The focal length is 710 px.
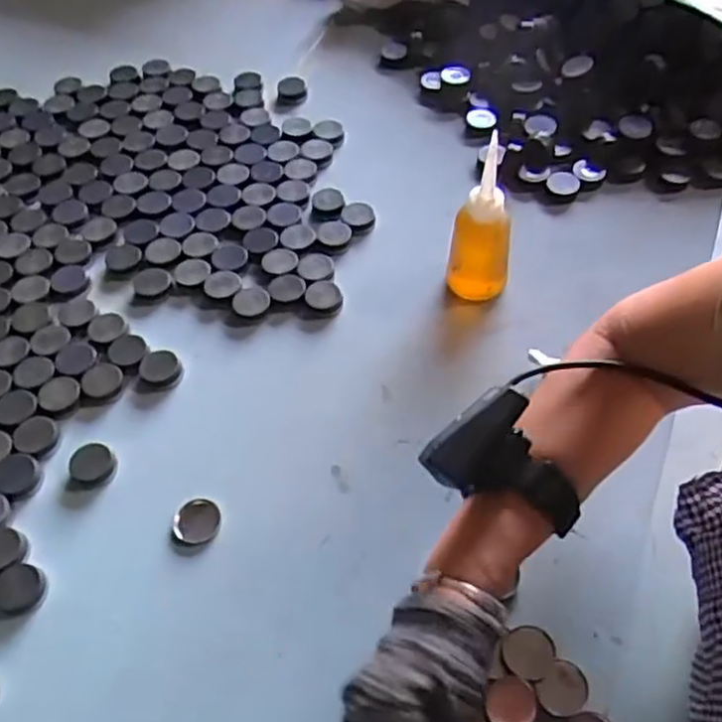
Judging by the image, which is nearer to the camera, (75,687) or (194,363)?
(75,687)

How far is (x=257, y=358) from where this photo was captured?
2.042 feet

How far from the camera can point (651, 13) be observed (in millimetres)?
751

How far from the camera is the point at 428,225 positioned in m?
0.709

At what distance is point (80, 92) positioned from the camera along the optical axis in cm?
85.4

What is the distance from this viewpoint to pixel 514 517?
413mm

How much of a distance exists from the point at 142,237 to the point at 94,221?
0.057 metres

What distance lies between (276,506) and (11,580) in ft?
0.624

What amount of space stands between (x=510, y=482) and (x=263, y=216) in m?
0.412

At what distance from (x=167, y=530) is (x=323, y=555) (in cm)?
11.8

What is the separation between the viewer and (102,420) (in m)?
0.587

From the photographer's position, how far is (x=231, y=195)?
739 millimetres

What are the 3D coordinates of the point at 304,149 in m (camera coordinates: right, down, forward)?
(-0.059, -0.224, 0.772)

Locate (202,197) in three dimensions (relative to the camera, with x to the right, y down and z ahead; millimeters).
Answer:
(-159, -164, 734)

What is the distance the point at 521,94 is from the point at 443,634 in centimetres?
60.7

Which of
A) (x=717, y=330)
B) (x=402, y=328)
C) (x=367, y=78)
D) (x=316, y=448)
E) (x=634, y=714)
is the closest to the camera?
(x=717, y=330)

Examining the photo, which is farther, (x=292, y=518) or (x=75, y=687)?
(x=292, y=518)

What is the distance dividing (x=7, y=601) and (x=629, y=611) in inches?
17.00

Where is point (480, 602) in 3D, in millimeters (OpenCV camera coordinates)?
(69, 139, 398)

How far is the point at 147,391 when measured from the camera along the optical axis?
602 mm

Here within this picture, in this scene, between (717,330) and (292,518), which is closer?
(717,330)

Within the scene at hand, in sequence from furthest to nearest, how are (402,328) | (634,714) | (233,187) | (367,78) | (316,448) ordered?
(367,78), (233,187), (402,328), (316,448), (634,714)

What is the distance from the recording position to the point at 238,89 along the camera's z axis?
2.756 feet
